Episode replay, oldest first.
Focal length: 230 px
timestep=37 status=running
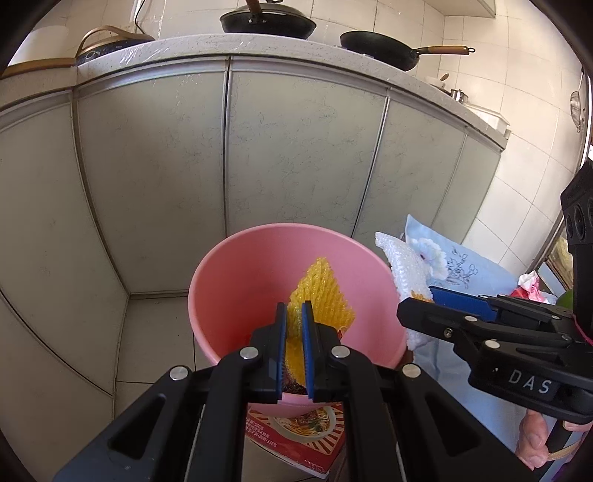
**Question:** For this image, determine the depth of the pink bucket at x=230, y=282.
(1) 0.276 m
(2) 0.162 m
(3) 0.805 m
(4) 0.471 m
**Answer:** (1)

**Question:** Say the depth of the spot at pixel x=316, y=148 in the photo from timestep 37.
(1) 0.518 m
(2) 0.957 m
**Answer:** (1)

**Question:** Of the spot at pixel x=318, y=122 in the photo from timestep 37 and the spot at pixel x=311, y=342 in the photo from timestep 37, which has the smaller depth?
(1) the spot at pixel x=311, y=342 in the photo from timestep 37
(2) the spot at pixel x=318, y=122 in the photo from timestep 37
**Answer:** (1)

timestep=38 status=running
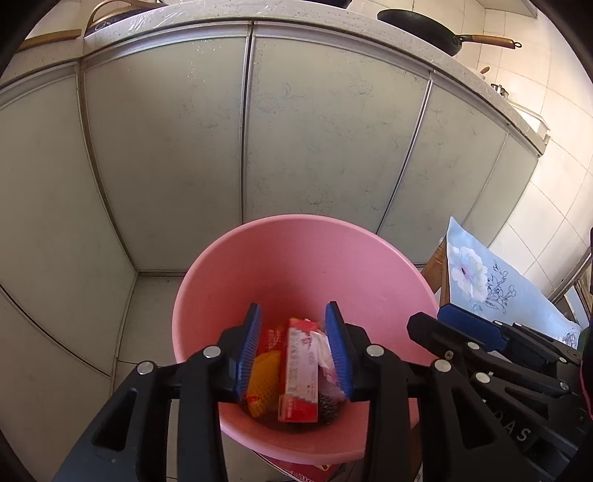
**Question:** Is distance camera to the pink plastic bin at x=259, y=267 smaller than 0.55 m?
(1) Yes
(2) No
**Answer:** (1)

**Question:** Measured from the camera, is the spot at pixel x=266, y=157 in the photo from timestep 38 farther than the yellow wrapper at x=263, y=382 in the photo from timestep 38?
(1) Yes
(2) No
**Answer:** (1)

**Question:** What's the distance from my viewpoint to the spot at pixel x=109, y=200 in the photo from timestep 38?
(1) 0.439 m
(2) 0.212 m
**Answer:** (1)

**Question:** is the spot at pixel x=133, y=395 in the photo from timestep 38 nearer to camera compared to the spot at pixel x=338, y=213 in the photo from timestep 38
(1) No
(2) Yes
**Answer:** (2)

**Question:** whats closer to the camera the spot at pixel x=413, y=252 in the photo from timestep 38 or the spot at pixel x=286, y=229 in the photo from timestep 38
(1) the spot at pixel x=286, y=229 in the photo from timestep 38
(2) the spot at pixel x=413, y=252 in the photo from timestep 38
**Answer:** (1)

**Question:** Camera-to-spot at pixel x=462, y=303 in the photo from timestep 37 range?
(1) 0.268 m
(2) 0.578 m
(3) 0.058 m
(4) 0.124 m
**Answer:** (4)

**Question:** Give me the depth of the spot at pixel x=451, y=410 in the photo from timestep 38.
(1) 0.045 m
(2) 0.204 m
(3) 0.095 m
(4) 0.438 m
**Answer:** (1)

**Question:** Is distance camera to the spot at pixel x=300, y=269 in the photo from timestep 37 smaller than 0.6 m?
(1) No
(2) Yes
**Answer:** (2)

